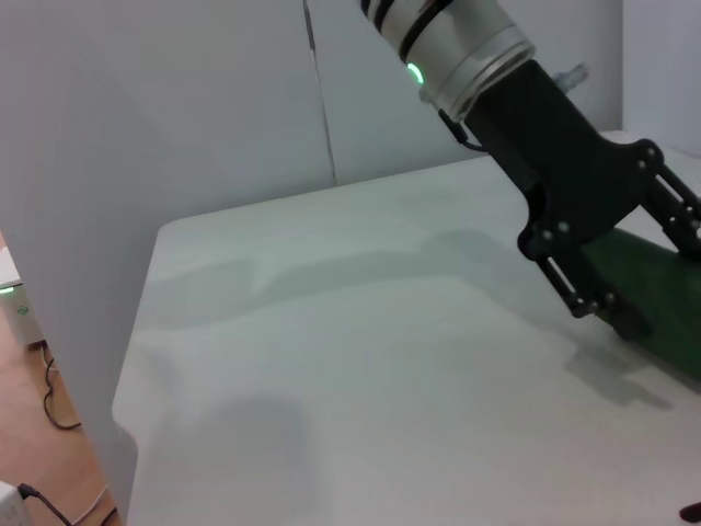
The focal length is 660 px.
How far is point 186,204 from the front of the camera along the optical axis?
0.807 metres

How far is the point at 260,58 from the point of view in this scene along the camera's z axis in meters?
0.749

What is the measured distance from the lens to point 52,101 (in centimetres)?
72.7

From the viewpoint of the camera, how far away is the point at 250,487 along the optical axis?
15.00 inches

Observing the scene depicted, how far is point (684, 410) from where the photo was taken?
393 mm

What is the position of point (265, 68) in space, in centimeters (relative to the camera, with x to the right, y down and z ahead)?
(-10.4, -22.3, 75.4)

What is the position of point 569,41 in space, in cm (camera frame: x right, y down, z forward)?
(25.4, -27.0, 80.6)

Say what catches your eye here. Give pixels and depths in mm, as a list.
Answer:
- case (674, 318): 393 mm

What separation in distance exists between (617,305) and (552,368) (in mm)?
77

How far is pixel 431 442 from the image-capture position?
1.299 ft

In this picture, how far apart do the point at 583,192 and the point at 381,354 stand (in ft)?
0.621

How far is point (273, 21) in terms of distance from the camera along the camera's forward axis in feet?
2.407

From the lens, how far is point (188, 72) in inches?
29.19

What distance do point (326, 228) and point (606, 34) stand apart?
422 millimetres

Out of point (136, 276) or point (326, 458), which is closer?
point (326, 458)

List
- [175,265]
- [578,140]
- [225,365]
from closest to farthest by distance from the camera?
1. [578,140]
2. [225,365]
3. [175,265]

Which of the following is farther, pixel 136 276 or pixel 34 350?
pixel 34 350

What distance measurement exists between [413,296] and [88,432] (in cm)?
58.8
